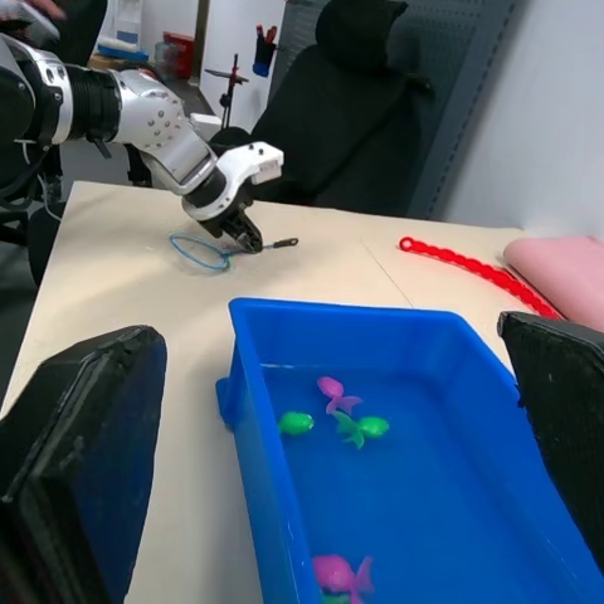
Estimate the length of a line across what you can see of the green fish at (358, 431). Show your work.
Real span: about 3.2 cm
Endpoints: (338, 428), (382, 435)
Span in the image = sqrt((382 - 338)^2 + (435 - 428)^2) = 45 px
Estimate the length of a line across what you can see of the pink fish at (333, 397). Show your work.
Real span: about 3.0 cm
Endpoints: (319, 386), (351, 411)
Span in the image = sqrt((351 - 319)^2 + (411 - 386)^2) = 41 px
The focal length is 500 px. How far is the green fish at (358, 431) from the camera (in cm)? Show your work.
Depth = focal length * real span / span in the image = 500 * 3.2 / 45 = 35.6 cm
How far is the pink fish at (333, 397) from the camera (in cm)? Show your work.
Depth = focal length * real span / span in the image = 500 * 3.0 / 41 = 36.6 cm
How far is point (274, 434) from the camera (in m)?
0.25
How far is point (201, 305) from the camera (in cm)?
48.0
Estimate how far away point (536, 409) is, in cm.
8.7
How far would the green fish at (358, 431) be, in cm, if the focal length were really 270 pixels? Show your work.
Depth = focal length * real span / span in the image = 270 * 3.2 / 45 = 19.2 cm
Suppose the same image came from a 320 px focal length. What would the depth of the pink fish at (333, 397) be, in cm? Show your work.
Depth = focal length * real span / span in the image = 320 * 3.0 / 41 = 23.4 cm
